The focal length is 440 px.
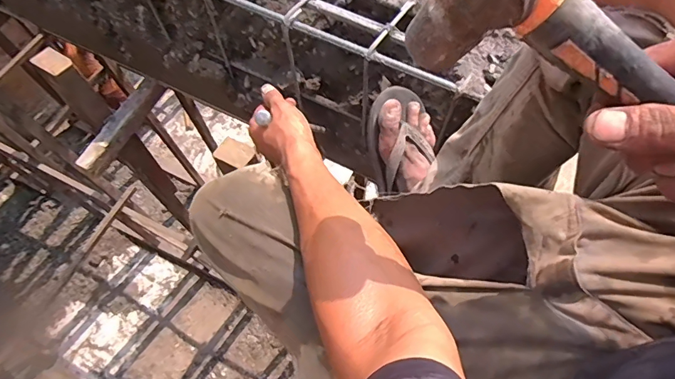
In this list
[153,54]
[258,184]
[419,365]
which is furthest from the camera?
[153,54]

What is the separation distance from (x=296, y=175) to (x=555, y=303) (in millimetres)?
260

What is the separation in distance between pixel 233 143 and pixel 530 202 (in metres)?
0.536

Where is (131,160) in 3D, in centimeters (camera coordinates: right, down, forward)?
(-58.2, -8.2, 123.3)

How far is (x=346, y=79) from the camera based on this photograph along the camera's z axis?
83.2 cm

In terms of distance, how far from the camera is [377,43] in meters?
0.676

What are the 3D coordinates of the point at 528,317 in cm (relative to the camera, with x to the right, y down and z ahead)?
(15.8, 10.6, 36.0)

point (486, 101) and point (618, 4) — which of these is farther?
point (486, 101)

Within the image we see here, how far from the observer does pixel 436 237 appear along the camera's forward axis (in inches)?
17.95

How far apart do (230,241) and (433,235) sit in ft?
0.685

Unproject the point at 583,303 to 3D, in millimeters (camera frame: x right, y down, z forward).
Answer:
(200, 92, 353)

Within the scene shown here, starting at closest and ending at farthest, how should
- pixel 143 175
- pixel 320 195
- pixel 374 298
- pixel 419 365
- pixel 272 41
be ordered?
1. pixel 419 365
2. pixel 374 298
3. pixel 320 195
4. pixel 272 41
5. pixel 143 175

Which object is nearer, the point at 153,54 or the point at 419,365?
the point at 419,365

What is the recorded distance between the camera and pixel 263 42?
0.843 m

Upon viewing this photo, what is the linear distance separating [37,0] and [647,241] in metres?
1.247

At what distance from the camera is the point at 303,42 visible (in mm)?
825

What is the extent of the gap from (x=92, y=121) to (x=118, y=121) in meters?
0.055

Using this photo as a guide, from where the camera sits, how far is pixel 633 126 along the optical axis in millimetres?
210

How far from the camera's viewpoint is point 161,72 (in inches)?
40.65

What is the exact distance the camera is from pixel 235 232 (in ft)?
1.414

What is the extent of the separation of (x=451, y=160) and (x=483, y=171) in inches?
2.98

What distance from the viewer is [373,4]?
0.748m

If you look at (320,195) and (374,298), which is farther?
(320,195)
